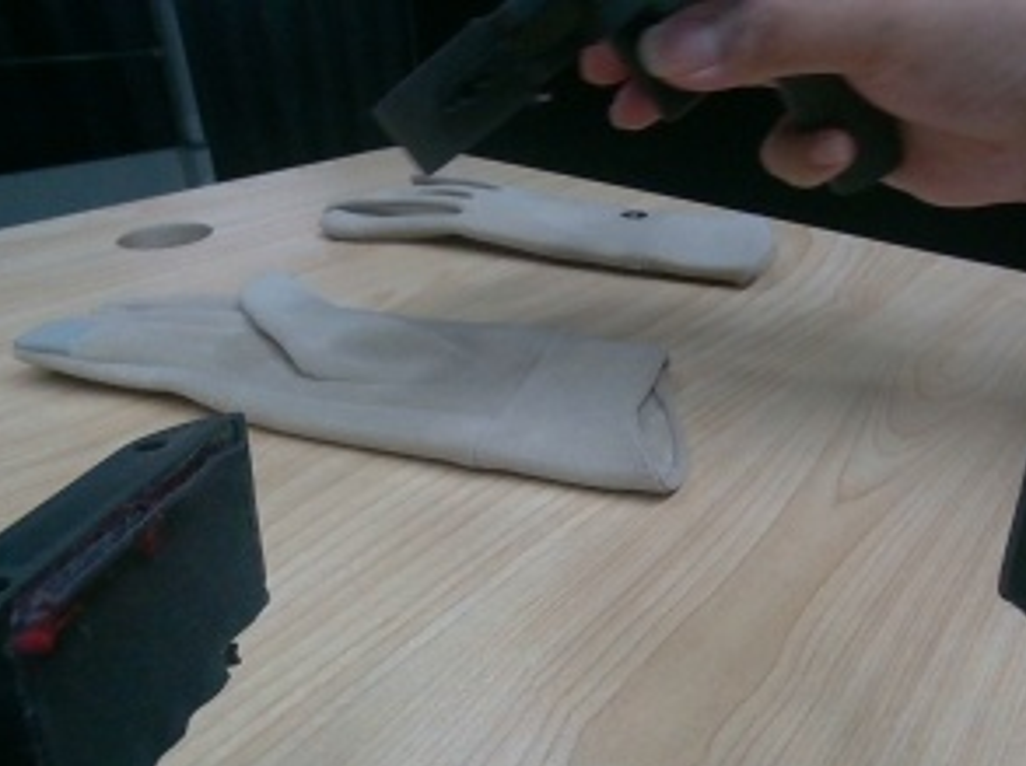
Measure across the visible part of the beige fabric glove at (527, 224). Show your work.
Actual span ~ 23.3 cm
Edges: (346, 203), (770, 252)
Apparent span = sqrt((770 - 346)**2 + (252 - 203)**2) = 427 px
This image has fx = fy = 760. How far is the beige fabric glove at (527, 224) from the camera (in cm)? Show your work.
Distance from the camera = focal length * actual span / apparent span = 760 * 23.3 / 427 = 41.5 cm
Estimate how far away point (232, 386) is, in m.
0.26
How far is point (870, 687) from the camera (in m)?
0.16
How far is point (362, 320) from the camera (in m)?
0.27
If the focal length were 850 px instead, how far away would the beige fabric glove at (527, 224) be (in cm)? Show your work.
Distance from the camera = focal length * actual span / apparent span = 850 * 23.3 / 427 = 46.4 cm
